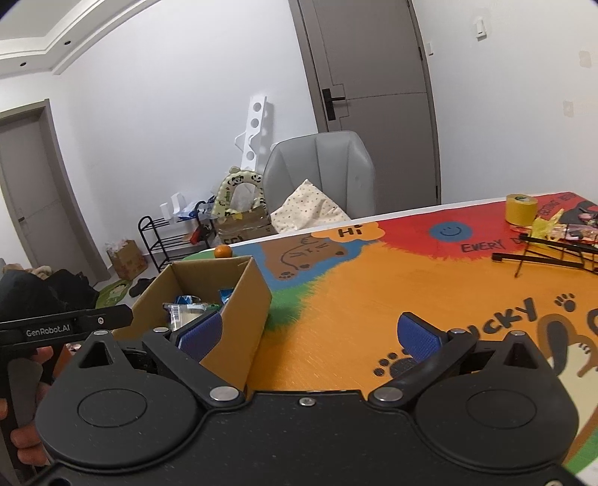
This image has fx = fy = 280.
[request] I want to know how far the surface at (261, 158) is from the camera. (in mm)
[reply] The distance from the camera to the surface at (261, 158) is 1928mm.
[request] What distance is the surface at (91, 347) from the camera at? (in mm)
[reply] The range from the camera to the surface at (91, 347) is 67mm.
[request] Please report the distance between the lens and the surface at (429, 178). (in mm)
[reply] From where the picture was taken, the surface at (429, 178) is about 1976mm away.
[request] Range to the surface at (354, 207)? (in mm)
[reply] From where the picture was taken, the surface at (354, 207) is about 1116mm away.
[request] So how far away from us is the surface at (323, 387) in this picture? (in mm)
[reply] The distance between the lens and the surface at (323, 387) is 290mm.
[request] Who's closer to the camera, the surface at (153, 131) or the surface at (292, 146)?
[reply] Of the surface at (153, 131) and the surface at (292, 146), the shallower in depth is the surface at (292, 146).
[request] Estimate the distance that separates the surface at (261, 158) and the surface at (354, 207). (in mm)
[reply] The actual distance between the surface at (261, 158) and the surface at (354, 207) is close to 1074mm.
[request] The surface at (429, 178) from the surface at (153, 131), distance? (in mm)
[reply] A string stretched from the surface at (429, 178) to the surface at (153, 131) would measure 2226mm.
